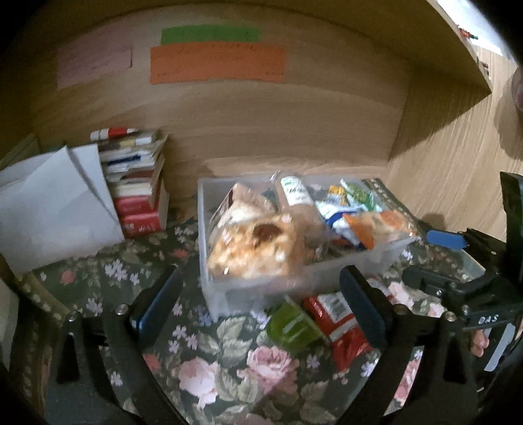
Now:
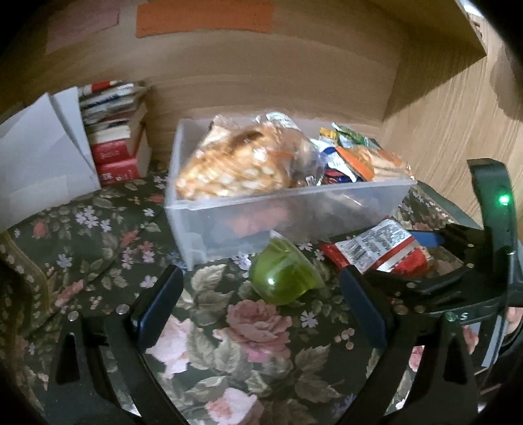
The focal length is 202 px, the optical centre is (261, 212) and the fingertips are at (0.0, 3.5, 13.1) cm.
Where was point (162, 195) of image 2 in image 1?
[184, 252]
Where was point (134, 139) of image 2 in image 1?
[154, 192]
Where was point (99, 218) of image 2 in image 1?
[128, 272]
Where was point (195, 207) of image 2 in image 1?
[226, 287]
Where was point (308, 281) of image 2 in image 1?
[313, 335]
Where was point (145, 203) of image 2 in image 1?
[170, 258]
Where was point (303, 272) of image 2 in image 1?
[309, 328]
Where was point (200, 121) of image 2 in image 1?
[218, 181]
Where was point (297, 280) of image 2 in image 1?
[305, 334]
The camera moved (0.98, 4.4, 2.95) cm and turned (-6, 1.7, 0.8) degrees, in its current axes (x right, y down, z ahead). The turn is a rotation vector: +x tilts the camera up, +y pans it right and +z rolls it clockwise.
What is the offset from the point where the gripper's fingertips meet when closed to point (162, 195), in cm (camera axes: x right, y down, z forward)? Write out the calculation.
Same point in image 1: (184, 252)
Lens distortion: too large to triangulate
Depth ~ 21.8 cm
Right of the camera ~ -11.8 cm
Down from the camera ~ -2.0 cm
From the fingertips = (right, down, depth) - fingertips = (-11.8, -2.0, 21.8) - (0.0, 3.5, 13.1) = (-11.8, -5.5, 8.7) cm
Between the fingers? no
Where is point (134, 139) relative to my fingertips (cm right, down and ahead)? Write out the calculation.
Same point in image 1: (154, 192)
Lens distortion: too large to triangulate
Depth ~ 20.8 cm
Right of the camera ~ -16.3 cm
Down from the camera ~ -9.4 cm
From the fingertips = (right, down, depth) - fingertips = (-16.3, -9.4, 20.8) - (0.0, 3.5, 13.1) = (-16.3, -12.9, 7.7) cm
Between the fingers? no
